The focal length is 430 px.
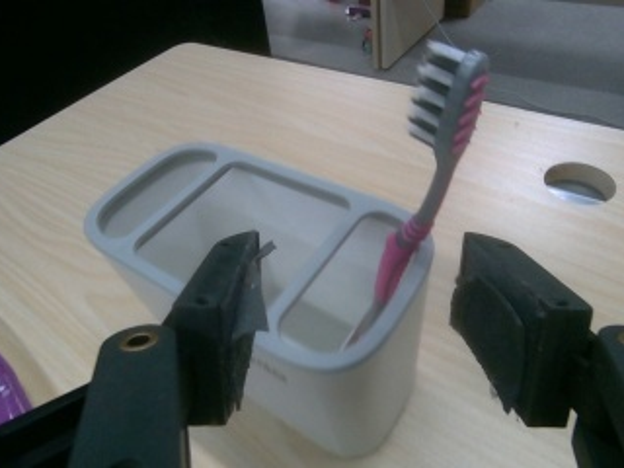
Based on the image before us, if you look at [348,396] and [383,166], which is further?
[383,166]

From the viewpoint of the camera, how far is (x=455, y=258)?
290mm

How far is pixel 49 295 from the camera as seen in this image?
1.039 feet

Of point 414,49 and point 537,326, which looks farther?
point 414,49

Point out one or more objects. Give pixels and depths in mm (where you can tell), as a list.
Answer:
- grey holder [203, 207]: 212 mm
- toothbrush [443, 158]

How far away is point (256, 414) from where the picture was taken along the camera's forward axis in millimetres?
236

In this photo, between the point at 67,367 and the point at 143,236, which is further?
the point at 67,367

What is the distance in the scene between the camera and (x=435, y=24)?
195.5cm

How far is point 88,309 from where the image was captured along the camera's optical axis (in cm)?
30.3

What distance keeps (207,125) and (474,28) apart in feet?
6.239

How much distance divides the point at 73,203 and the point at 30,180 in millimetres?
75

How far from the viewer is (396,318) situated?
0.444 ft

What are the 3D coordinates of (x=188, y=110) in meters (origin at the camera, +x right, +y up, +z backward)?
(-0.137, 0.138, -0.473)

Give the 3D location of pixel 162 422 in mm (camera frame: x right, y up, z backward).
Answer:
(-18, -23, -52)

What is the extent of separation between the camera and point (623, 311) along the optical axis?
0.247 meters

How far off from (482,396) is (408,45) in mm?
1897

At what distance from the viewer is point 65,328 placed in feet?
0.968

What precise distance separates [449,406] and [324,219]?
0.404 ft
